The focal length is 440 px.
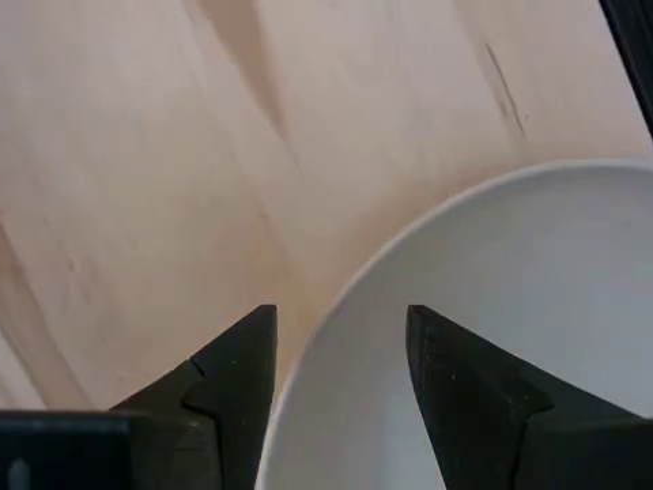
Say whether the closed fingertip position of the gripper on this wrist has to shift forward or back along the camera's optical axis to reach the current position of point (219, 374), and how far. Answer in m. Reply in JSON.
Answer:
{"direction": "back", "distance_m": 0.042}

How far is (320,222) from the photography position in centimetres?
14.7

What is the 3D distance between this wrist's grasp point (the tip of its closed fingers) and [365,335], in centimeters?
3.3

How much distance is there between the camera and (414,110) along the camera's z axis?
152 millimetres

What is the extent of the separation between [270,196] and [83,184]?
58 mm

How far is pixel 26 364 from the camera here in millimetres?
130

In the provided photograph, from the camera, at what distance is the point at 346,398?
141mm

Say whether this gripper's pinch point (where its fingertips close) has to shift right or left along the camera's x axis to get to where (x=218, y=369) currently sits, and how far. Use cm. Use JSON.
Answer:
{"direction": "left", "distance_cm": 2.2}

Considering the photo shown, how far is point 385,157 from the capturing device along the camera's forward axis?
5.91 inches

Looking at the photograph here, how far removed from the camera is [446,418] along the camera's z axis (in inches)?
3.25

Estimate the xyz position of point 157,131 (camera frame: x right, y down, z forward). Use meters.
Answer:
(-0.053, -0.036, 0.136)

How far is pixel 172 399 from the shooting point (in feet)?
0.196

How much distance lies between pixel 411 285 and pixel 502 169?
5.5cm

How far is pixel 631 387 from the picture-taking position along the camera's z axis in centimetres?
16.5

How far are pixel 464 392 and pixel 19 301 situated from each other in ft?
0.424

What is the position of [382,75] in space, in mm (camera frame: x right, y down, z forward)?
(19, -57, 149)

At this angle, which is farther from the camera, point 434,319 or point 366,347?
point 366,347

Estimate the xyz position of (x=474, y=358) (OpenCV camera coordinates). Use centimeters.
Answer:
(2.5, 1.9, 7.6)

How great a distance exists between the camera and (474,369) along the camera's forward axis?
0.238ft

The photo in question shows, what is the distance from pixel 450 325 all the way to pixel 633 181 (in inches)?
3.82

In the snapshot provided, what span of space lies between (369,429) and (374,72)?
0.119 meters

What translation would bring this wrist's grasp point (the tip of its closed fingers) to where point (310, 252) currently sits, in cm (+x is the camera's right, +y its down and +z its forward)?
(-1.1, -1.7, 3.7)

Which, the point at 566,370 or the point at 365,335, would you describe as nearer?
the point at 365,335

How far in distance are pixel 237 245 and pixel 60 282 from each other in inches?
2.18

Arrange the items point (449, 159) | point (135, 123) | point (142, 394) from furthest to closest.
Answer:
point (449, 159), point (135, 123), point (142, 394)

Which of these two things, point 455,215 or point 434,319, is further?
point 455,215

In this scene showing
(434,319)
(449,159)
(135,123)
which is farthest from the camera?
(449,159)
